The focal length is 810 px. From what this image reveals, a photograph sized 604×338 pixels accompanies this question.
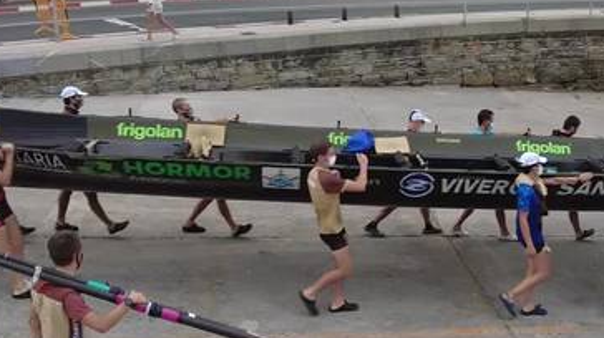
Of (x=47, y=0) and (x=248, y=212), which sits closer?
(x=248, y=212)

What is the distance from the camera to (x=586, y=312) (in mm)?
7134

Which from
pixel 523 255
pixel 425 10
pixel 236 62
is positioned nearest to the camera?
pixel 523 255

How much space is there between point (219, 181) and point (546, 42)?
14.2 m

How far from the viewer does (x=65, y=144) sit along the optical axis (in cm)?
881

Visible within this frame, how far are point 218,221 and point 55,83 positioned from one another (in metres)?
7.27

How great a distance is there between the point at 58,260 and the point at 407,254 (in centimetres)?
472

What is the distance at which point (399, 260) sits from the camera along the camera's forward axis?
27.5 ft

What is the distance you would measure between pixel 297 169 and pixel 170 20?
15.1 metres

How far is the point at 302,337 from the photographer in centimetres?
667

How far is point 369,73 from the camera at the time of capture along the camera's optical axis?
1824 centimetres

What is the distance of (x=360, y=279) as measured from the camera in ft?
26.0

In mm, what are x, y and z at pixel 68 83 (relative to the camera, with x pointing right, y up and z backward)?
(-4279, 1585, -15646)

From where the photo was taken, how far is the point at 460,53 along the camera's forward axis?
19.0 meters

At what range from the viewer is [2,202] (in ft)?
23.2

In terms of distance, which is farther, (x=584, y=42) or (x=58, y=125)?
(x=584, y=42)

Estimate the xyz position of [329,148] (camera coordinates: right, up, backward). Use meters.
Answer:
(0.24, 0.17, -6.80)

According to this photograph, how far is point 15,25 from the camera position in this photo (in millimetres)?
21487

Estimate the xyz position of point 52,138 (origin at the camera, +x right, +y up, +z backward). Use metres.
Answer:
(-2.66, 0.33, -9.09)

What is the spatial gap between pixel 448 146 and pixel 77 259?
503 cm

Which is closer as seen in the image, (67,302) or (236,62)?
(67,302)

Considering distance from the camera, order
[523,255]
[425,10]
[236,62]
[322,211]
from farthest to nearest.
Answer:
[425,10] → [236,62] → [523,255] → [322,211]

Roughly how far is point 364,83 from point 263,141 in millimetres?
9668
